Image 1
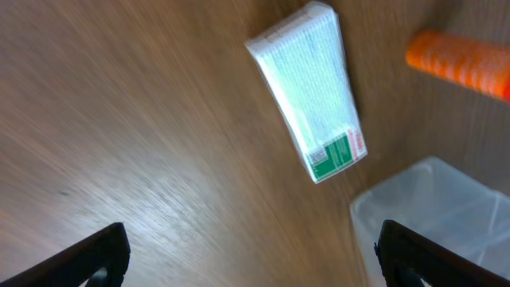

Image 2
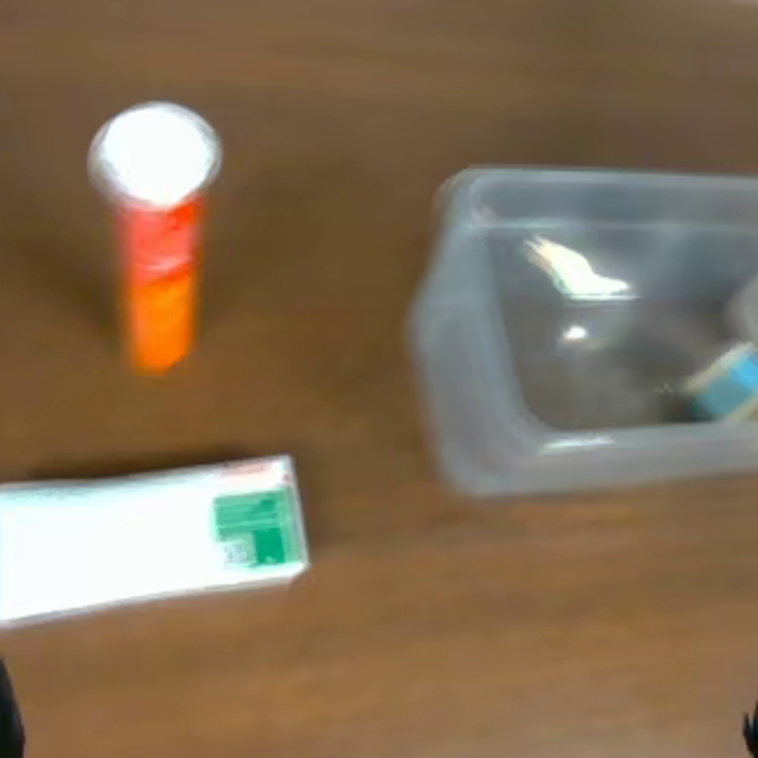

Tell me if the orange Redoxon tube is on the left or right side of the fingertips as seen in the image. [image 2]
Left.
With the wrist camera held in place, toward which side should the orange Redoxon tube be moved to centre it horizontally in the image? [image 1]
Left.
